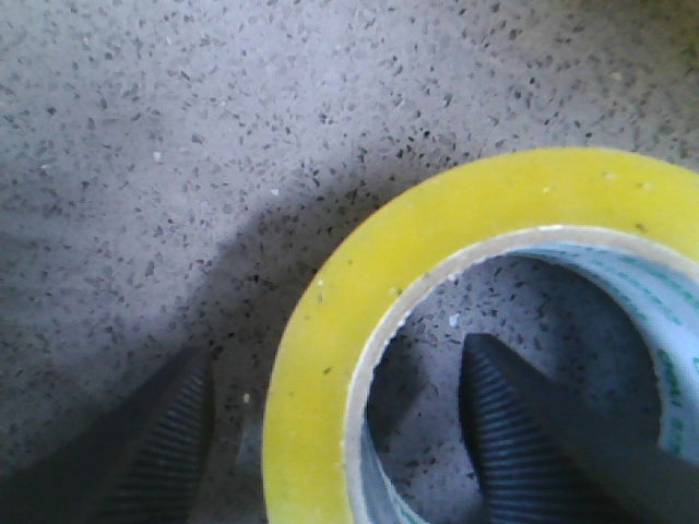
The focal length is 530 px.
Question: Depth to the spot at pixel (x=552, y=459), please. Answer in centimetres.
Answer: 8

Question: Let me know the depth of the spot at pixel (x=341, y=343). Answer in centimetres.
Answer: 10

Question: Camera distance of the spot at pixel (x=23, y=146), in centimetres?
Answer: 17

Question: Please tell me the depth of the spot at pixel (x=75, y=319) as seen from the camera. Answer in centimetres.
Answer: 16

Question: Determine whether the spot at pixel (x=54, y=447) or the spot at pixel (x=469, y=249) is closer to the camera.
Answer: spot at pixel (x=469, y=249)

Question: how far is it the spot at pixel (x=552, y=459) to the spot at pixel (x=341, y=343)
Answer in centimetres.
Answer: 4

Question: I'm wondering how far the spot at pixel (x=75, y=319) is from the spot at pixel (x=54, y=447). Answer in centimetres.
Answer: 4

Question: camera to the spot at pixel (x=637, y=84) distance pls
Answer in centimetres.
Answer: 16

